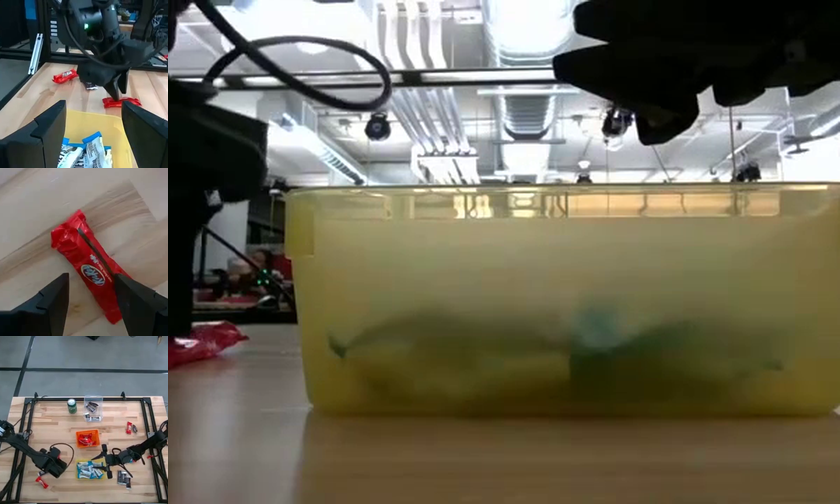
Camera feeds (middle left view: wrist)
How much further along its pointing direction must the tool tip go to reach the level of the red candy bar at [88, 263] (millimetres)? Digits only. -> 8
